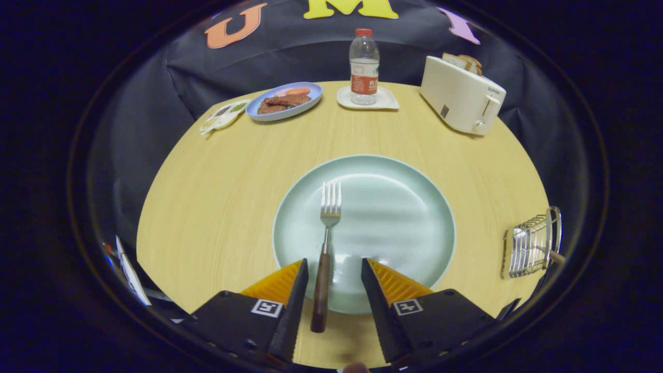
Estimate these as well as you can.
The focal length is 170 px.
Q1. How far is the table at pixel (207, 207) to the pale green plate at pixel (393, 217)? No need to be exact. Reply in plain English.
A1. Roughly 288 mm in a straight line.

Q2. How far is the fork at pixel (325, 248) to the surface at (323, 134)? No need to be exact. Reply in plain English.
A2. Roughly 228 mm in a straight line.

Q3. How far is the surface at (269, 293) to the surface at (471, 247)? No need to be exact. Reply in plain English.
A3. Roughly 237 mm in a straight line.

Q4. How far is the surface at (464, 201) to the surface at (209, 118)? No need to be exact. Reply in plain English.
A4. Roughly 701 mm in a straight line.

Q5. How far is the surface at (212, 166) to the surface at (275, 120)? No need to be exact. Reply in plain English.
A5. Roughly 184 mm in a straight line.

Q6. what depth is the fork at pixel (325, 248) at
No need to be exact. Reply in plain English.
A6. The fork at pixel (325, 248) sits about 164 mm away.

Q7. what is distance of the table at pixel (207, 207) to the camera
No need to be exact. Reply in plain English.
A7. 218 mm.

